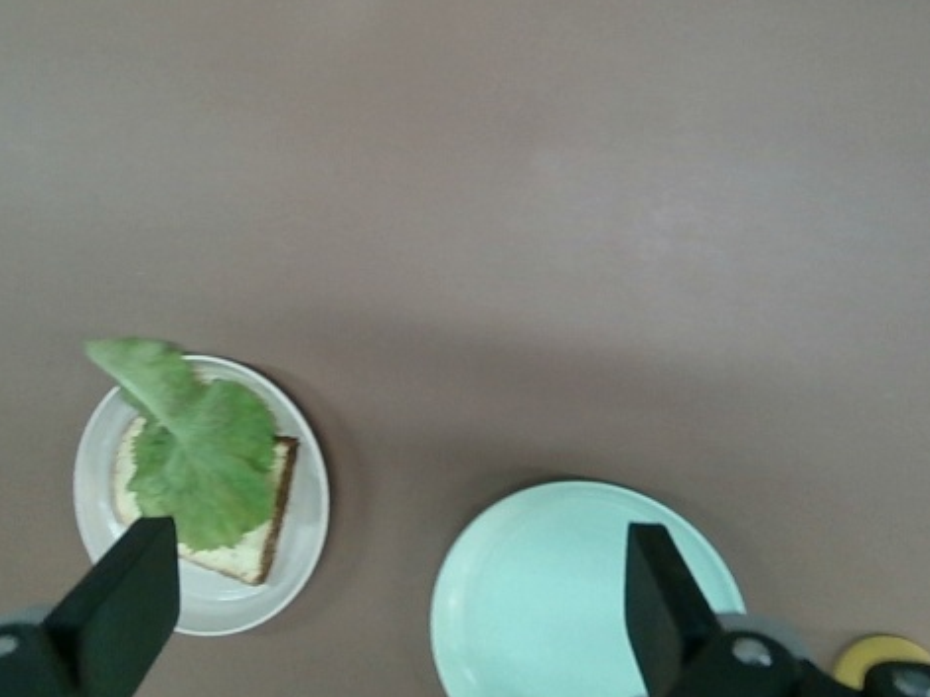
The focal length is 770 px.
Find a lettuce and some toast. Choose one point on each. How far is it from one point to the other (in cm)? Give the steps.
Lettuce: at (206, 439), depth: about 53.5 cm
Toast: at (245, 561), depth: about 54.5 cm
Offset in the image plane: about 9.4 cm
Depth offset = 54.5 - 53.5 = 1.0 cm
Straight-line distance = sqrt(offset in the image plane^2 + depth offset^2) = sqrt(9.4^2 + 1.0^2) = 9.5 cm
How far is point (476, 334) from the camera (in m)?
0.527
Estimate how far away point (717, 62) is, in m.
0.496
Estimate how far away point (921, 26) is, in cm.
47.0
